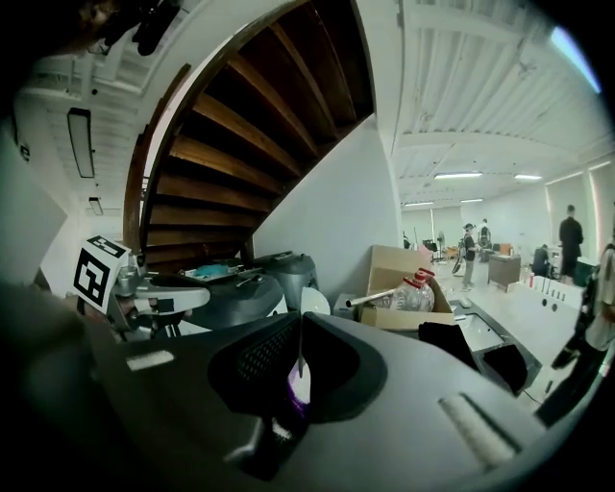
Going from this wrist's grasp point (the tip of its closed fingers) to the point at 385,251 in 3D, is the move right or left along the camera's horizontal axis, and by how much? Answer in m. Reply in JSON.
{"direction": "right", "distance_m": 0.751}

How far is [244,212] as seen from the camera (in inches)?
62.76

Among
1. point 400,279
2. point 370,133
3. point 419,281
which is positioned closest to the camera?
point 419,281

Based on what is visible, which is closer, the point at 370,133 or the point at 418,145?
the point at 370,133

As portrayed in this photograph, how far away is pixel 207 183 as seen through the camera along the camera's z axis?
0.97m

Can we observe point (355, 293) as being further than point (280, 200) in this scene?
No

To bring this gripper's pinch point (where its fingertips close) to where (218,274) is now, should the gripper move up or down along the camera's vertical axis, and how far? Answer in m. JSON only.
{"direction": "down", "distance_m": 0.123}

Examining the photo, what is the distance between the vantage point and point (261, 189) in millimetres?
1356

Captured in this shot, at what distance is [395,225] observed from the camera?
4.123 ft

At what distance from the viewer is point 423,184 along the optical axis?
2698 millimetres

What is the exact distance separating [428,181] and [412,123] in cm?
195.5

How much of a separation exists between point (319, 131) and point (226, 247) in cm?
173.7

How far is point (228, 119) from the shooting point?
641 millimetres

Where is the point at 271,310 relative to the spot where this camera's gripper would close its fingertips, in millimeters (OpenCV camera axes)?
(-134, 237, 456)

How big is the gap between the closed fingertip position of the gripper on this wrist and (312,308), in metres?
0.03

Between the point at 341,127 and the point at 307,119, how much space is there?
0.45 metres

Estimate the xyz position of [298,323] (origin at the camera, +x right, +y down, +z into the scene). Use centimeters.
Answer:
(-0.5, 6.3, 10.3)

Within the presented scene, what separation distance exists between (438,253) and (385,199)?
4.83 meters

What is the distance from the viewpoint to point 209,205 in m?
1.12

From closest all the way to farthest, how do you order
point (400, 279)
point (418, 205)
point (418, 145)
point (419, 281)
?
point (419, 281), point (400, 279), point (418, 145), point (418, 205)

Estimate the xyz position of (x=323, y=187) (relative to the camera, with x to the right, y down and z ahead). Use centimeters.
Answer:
(18.4, -55.2, 144.6)

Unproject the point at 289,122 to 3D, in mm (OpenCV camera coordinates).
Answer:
(-113, -852, 870)

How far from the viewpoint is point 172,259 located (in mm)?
1197

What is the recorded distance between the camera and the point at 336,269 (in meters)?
1.48

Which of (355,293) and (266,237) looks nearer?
(355,293)

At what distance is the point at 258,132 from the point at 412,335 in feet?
4.69

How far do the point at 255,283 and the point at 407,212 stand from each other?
5.36 metres
